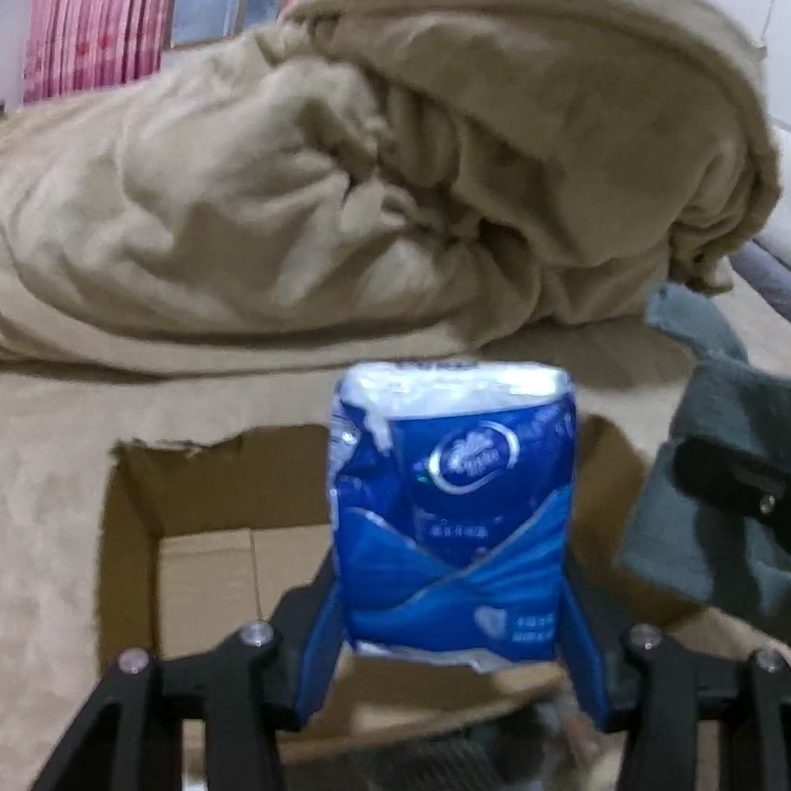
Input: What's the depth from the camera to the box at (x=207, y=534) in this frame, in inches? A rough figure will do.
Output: 8
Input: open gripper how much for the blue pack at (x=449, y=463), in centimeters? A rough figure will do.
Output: 5
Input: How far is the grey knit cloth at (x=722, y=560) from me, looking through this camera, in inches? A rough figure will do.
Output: 5
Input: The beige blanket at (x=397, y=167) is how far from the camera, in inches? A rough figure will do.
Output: 11
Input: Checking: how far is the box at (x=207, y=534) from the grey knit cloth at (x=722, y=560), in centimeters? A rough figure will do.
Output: 22
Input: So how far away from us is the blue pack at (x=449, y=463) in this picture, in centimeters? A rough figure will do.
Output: 9
